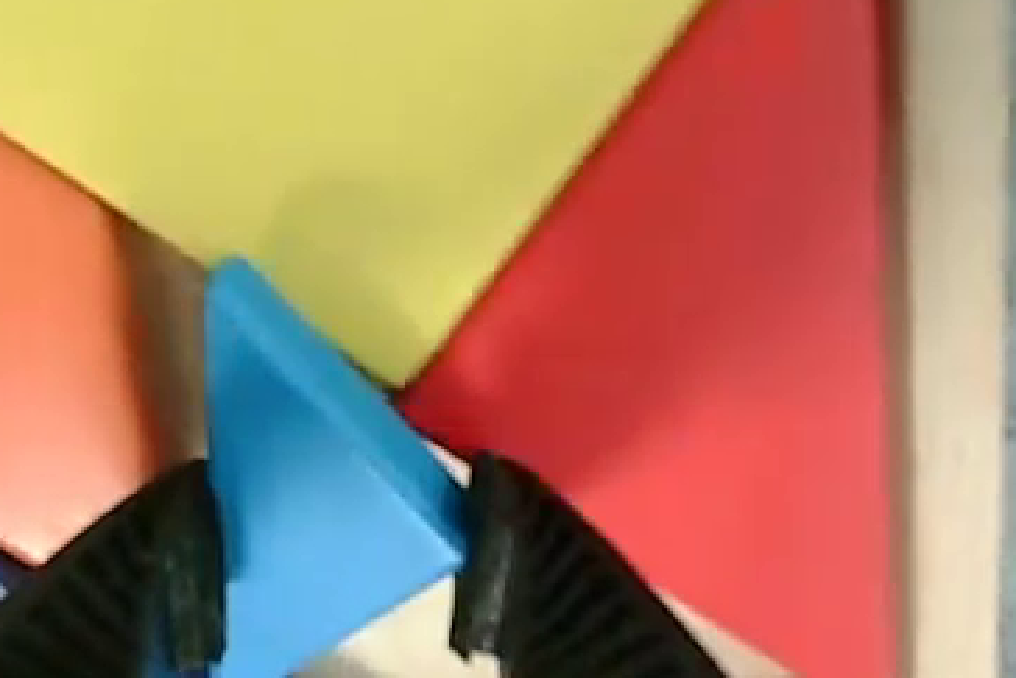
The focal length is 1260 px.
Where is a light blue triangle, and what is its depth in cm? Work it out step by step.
Position in the image: (308, 506)
Edge pixels: (212, 486), (460, 488)
Span in pixels = √((460 - 212)² + (488 - 486)²) = 248 px
Real span ≈ 2.3 cm
Distance = focal length × real span / span in pixels = 1260 × 2.3 / 248 = 11.7 cm
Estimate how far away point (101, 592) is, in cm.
9.9
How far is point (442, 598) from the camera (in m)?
0.136
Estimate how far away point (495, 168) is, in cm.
11.5
